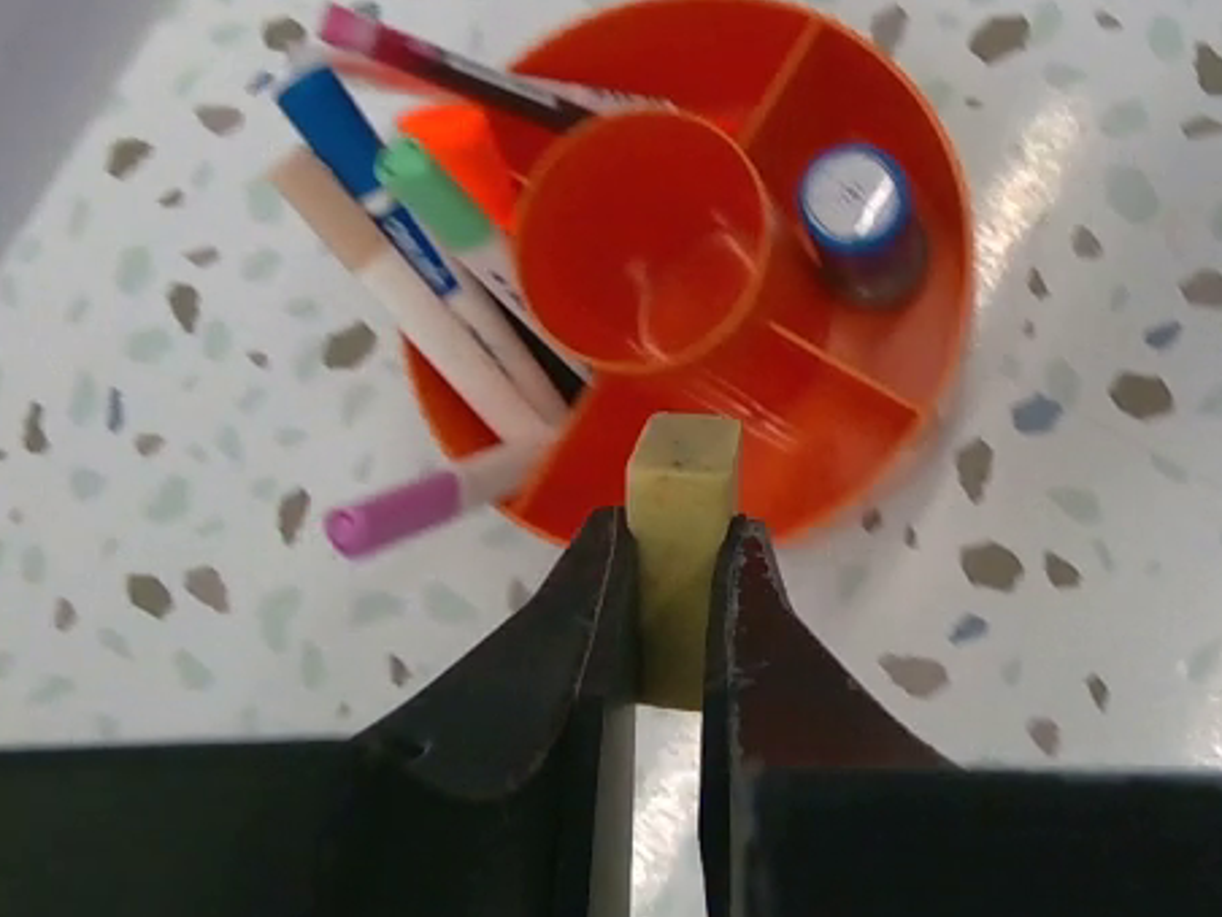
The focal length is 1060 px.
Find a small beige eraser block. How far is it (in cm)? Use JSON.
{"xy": [682, 474], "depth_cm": 13.2}
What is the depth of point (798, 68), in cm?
26.7
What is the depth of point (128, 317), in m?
0.395
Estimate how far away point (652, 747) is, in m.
0.334
